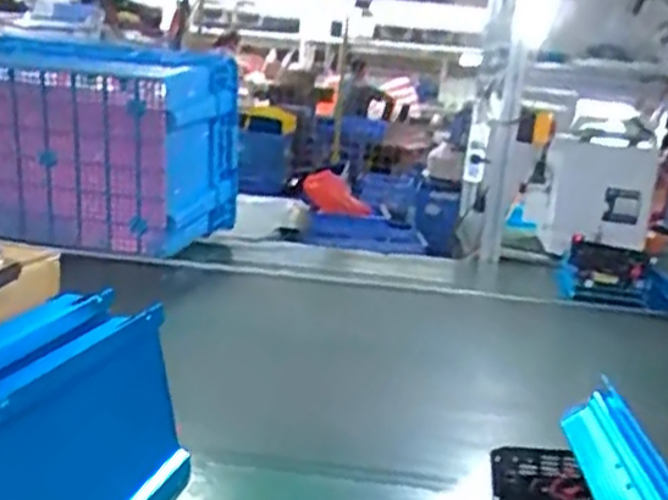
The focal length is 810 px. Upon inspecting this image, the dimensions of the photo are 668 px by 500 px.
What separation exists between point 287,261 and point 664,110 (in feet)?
3.17

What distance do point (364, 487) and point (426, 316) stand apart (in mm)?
842

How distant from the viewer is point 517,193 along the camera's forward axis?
230.9 centimetres

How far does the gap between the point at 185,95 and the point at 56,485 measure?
3.741 feet

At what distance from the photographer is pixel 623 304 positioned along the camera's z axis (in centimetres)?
157.1

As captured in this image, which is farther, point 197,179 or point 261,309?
point 197,179

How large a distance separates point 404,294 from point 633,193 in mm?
717

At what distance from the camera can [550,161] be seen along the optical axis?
217.6cm

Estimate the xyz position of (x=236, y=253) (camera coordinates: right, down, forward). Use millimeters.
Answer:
(-218, 7, 1804)

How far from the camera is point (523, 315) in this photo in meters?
1.56

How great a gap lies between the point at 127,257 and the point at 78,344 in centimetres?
84.8

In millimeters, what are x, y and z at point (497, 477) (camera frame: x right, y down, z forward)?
(159, 221, 793)

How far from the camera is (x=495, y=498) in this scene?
0.78 metres

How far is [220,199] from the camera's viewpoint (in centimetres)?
184.7

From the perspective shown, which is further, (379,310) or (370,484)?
(379,310)

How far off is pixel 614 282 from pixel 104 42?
4.120ft

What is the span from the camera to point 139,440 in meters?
0.77

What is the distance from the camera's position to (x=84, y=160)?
1575mm

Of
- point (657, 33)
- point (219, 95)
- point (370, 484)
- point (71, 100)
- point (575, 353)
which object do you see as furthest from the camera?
point (657, 33)

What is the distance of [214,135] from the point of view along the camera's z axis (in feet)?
5.87

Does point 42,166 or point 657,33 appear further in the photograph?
point 657,33

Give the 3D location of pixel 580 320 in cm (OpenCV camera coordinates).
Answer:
(48.0, 13.7, 159.0)

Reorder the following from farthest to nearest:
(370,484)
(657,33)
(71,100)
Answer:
(657,33), (71,100), (370,484)
